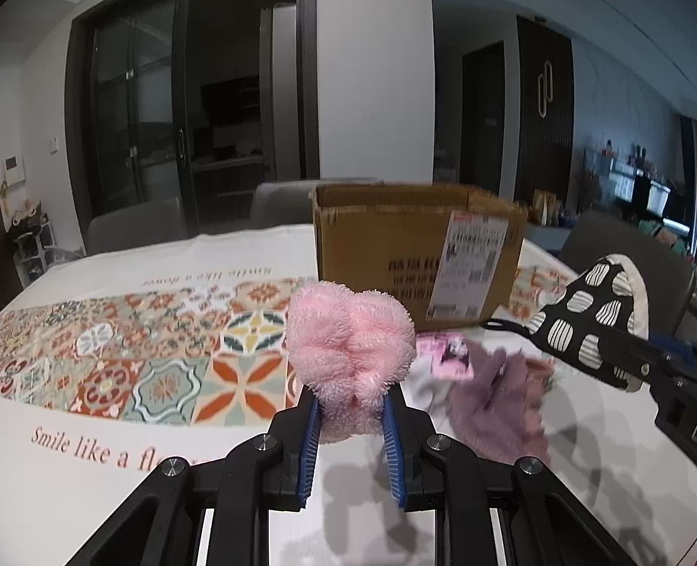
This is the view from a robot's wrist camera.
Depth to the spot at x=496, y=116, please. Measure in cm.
244 centimetres
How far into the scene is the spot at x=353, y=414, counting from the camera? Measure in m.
0.11 metres
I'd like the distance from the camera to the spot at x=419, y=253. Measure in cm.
30 centimetres
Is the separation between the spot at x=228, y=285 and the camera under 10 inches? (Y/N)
N
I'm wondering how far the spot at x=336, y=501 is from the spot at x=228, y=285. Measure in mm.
385 millimetres
